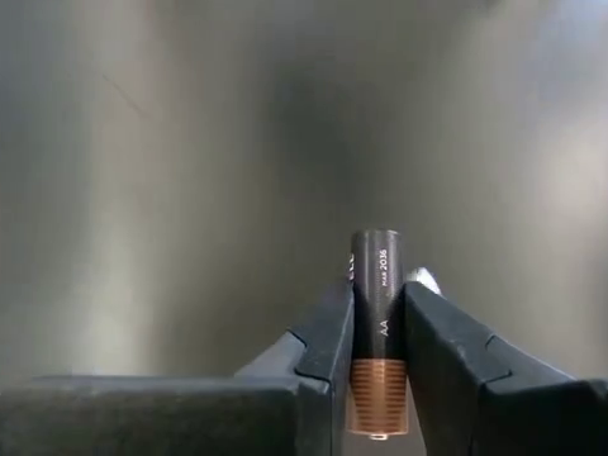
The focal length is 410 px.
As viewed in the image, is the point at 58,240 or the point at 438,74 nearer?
the point at 58,240

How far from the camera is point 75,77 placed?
0.202m

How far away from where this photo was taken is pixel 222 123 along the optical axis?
0.689 ft

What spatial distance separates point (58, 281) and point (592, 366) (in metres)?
0.281

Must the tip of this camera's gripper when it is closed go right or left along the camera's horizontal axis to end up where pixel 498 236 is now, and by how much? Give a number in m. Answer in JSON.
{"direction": "right", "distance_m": 0.092}

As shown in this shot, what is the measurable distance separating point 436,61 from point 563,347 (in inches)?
7.16

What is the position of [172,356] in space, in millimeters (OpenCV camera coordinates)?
(-58, 58, 188)

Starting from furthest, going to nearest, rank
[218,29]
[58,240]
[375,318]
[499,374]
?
[218,29] > [58,240] > [375,318] > [499,374]

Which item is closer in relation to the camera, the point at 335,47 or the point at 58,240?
the point at 58,240

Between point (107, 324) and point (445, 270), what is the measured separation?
0.166m

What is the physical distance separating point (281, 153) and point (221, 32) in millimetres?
72

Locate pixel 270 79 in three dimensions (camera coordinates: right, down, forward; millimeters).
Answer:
(-17, -78, 218)

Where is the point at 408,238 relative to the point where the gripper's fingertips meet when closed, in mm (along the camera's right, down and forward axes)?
(36, -14, 108)

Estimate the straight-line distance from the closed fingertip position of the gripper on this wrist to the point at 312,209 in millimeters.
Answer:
107

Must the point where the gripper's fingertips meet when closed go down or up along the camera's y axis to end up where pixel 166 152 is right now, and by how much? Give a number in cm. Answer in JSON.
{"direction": "up", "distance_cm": 5.6}

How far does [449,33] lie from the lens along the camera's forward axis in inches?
9.54

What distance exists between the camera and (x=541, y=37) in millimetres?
254

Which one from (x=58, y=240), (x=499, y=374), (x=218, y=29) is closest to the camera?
(x=499, y=374)

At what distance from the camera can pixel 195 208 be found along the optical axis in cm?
20.1

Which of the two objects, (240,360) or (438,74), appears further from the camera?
(438,74)

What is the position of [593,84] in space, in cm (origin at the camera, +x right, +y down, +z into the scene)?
(19.2, -9.6, 25.6)

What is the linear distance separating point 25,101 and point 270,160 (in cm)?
11.2

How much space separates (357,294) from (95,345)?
0.457 ft

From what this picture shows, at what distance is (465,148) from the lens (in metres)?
0.231

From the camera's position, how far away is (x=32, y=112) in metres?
0.196

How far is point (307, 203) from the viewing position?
0.210 m

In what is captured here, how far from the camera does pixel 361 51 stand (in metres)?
0.230
